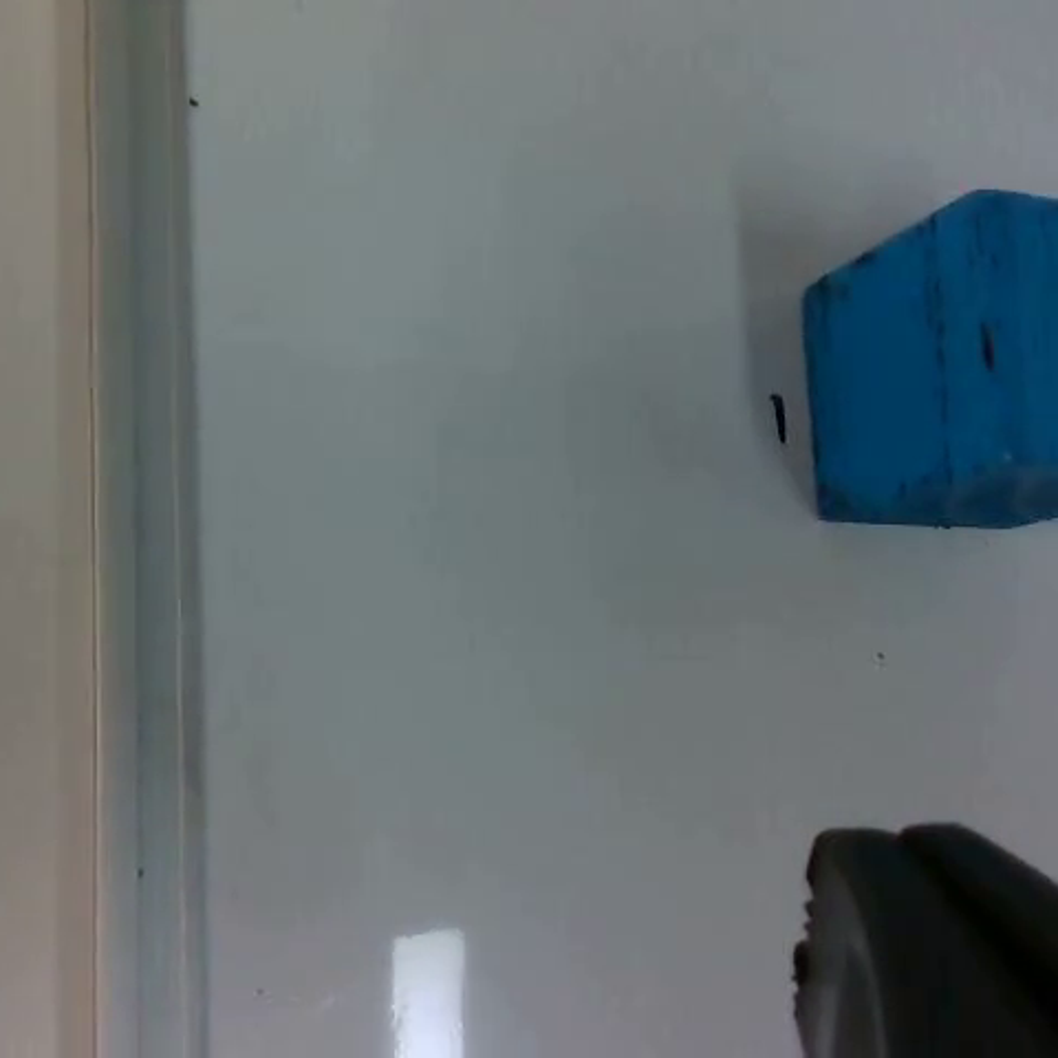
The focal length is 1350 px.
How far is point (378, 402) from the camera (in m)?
0.253
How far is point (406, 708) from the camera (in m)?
0.243
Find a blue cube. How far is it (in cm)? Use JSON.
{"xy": [935, 336], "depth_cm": 24.5}
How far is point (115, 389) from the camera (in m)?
0.238
